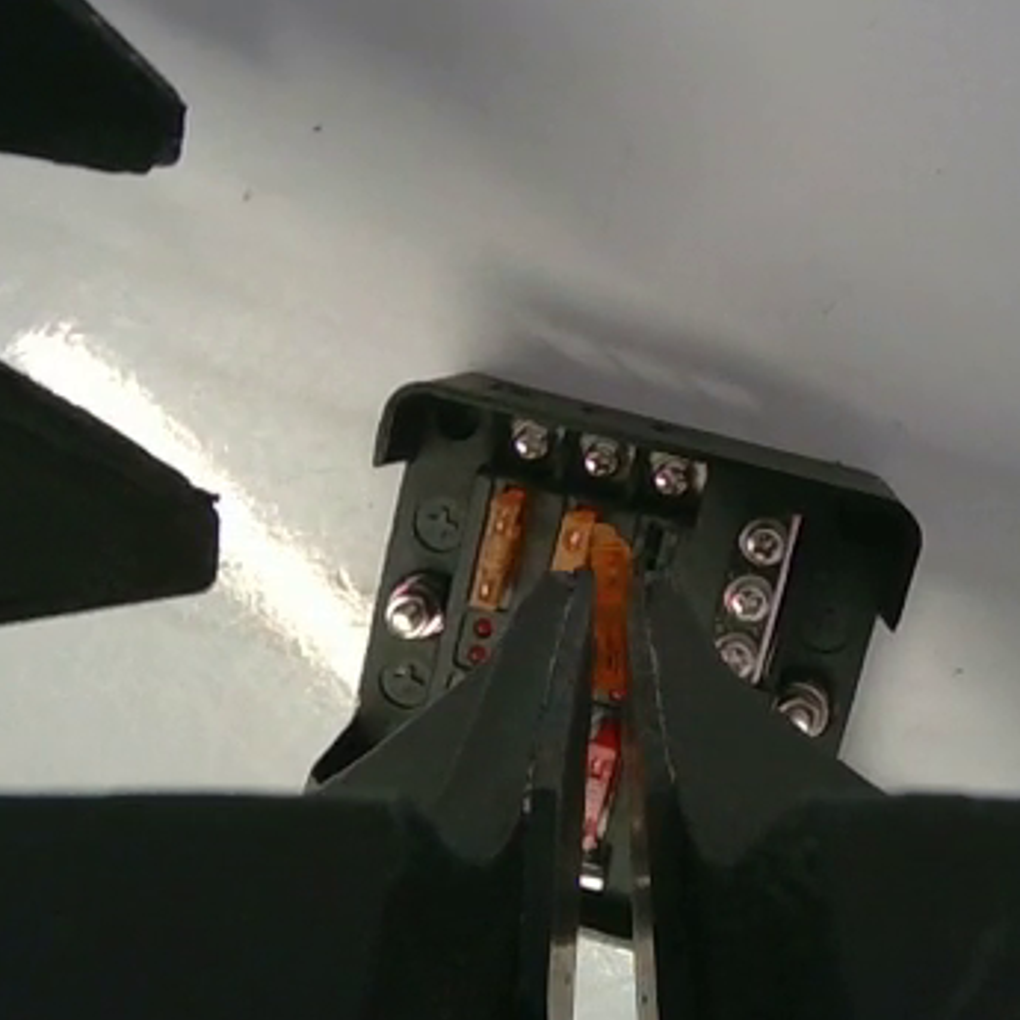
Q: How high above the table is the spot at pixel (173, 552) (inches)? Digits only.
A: 4.0
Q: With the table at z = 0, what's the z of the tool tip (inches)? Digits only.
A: 2.8
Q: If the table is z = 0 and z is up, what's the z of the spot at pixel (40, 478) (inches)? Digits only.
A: 4.5
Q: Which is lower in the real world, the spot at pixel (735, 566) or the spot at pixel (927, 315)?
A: spot at pixel (927, 315)
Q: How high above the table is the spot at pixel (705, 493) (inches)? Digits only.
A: 1.1
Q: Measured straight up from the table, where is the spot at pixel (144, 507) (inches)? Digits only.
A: 4.2
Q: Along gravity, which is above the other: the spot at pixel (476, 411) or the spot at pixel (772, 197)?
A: spot at pixel (476, 411)
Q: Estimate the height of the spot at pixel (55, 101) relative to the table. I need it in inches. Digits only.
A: 1.8
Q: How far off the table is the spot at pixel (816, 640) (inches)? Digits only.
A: 0.7
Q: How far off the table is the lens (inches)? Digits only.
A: 8.5
